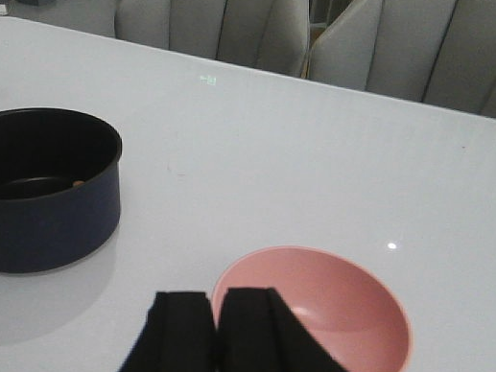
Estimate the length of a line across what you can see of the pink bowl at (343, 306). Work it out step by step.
Physical size ~ 13.3 cm
Opposite edges: (229, 267), (409, 347)
Size in pixels = sqrt((409 - 229)**2 + (347 - 267)**2) = 197 px
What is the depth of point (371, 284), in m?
0.359
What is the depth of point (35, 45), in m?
0.931
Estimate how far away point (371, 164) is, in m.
0.617
